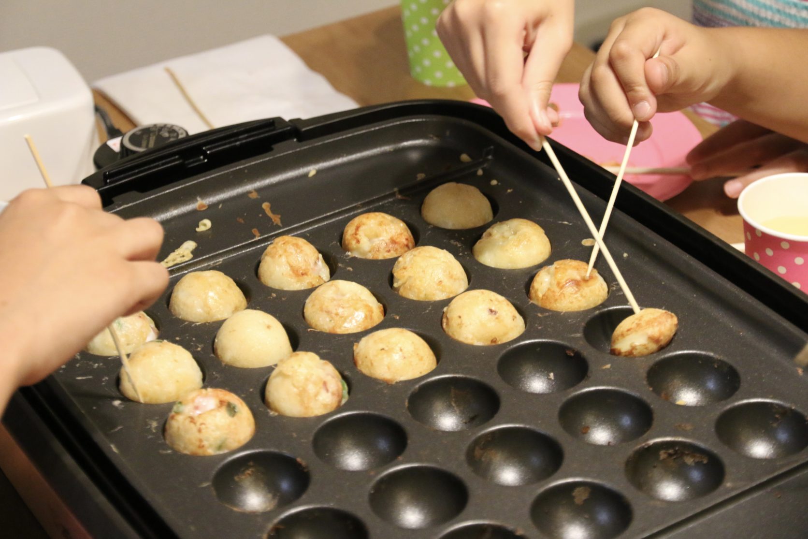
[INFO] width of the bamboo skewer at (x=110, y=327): 0.3 centimetres.
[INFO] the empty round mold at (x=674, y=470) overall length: 4.4 centimetres.
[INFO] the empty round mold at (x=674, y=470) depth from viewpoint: 57.0 centimetres.
